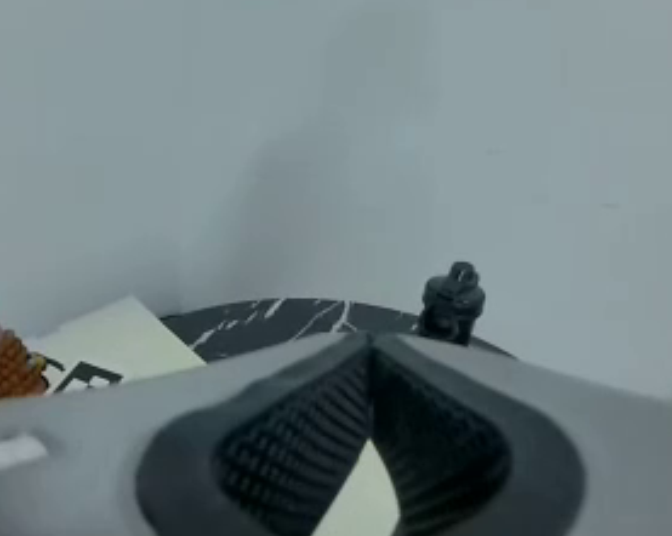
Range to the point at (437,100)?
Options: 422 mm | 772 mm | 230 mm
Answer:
772 mm
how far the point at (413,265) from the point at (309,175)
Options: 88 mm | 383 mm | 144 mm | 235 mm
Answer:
383 mm
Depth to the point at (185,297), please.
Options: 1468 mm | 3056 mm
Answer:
1468 mm
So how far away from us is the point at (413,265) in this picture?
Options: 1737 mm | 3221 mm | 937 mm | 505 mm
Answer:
937 mm
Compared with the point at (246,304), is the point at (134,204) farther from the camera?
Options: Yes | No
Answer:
Yes
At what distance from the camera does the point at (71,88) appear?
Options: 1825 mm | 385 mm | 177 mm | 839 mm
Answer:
839 mm
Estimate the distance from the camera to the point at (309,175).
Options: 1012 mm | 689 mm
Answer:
1012 mm
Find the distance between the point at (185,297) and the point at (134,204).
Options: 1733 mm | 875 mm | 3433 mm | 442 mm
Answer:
442 mm
